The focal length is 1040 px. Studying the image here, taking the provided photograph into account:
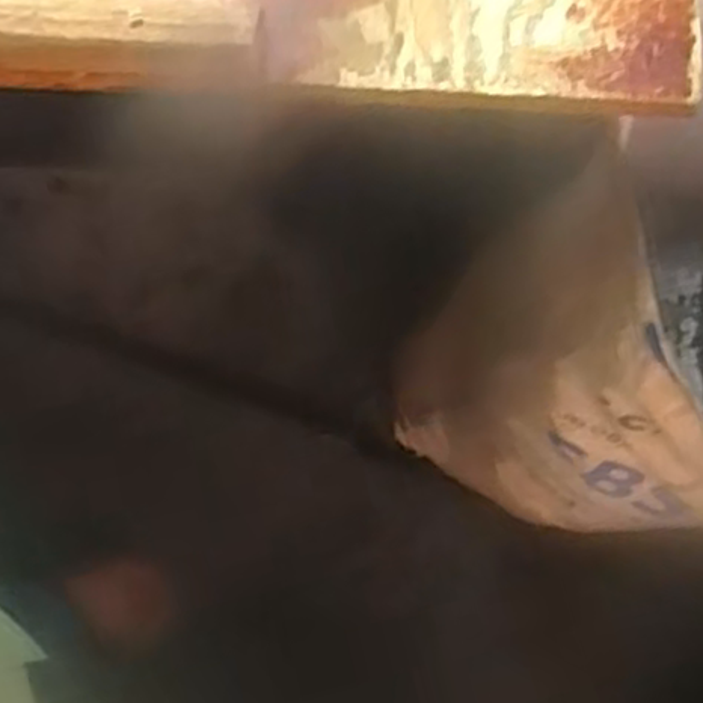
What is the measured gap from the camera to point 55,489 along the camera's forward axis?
141.5 centimetres

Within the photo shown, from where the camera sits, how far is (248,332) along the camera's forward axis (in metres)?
1.421

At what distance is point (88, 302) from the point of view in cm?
142.8

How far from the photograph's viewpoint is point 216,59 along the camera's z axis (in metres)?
0.480

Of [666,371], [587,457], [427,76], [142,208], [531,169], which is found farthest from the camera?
[142,208]

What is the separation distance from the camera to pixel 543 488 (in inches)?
45.36

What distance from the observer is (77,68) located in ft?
1.586

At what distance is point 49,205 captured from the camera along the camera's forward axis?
157.9 cm

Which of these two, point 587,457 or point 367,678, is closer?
point 587,457

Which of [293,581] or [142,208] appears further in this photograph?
[142,208]

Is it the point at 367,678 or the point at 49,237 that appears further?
the point at 49,237

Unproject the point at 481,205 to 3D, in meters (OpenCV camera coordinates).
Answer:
(0.171, -0.189, 1.367)

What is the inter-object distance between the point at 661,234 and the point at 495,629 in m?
0.555

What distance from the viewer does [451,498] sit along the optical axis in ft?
4.471

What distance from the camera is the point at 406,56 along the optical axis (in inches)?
18.95

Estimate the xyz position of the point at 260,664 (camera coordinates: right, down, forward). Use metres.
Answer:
(-0.124, 0.426, 1.400)

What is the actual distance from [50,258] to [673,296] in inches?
38.03

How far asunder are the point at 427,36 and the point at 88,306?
1.026 m

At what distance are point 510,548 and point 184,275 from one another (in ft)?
1.876

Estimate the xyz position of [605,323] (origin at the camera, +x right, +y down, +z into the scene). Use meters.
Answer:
(0.192, -0.021, 0.786)

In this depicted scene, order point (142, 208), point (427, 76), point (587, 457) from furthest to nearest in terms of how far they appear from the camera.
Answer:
1. point (142, 208)
2. point (587, 457)
3. point (427, 76)

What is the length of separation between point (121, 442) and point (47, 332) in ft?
0.591

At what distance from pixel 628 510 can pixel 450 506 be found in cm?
31.1
